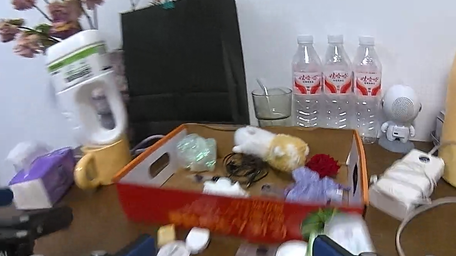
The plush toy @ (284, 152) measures 0.050 metres across.
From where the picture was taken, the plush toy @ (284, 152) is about 0.411 metres away.
